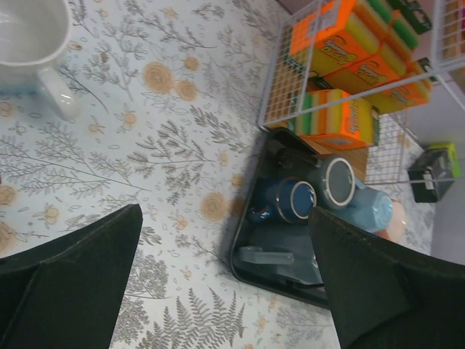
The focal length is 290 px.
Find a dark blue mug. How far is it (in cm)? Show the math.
Position in the image: (286, 199)
Edge pixels: (252, 199), (316, 200)
Size in pixels = √((316 - 252)² + (200 - 199)²) = 64 px
Physical size ≈ 8.8 cm
Depth = focal length · physical size / size in pixels = 290 · 8.8 / 64 = 39.9 cm
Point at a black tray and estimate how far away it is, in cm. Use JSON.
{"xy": [312, 294], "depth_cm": 49.7}
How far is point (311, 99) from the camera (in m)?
0.461
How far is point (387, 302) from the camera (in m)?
0.076
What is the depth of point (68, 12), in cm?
21.9
